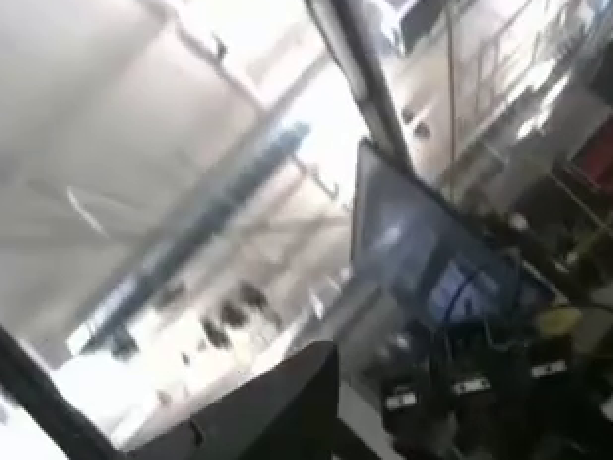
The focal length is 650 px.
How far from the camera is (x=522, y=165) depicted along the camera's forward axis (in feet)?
14.505

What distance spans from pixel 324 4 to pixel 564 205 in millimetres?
2301

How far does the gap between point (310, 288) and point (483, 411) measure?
12.410 ft

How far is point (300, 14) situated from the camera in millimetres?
3150

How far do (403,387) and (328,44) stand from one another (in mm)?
2952

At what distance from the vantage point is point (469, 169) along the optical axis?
4580mm

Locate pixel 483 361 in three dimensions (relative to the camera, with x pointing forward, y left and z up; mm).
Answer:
(565, -160, -120)

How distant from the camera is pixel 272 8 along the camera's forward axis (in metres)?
3.009

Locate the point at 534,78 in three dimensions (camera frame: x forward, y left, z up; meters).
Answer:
(4.421, -1.622, 1.087)

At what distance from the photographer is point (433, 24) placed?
3.705 metres

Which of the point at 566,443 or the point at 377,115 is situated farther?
the point at 377,115

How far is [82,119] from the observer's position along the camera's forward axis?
2868 millimetres

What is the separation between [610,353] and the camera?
1103 mm

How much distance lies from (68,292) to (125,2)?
1649 millimetres

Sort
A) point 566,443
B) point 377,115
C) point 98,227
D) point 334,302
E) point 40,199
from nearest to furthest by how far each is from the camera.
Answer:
1. point 566,443
2. point 40,199
3. point 98,227
4. point 377,115
5. point 334,302

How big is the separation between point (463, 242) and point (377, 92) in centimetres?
265.0

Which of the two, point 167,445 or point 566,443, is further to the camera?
point 566,443

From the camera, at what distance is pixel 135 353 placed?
13.009ft

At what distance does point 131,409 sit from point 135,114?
1925 mm

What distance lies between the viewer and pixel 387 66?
3727 mm

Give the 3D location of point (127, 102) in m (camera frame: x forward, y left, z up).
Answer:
(2.951, 0.733, 0.540)

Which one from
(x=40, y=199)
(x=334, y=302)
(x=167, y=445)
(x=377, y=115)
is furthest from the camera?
(x=334, y=302)

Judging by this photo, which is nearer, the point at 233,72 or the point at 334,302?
the point at 233,72
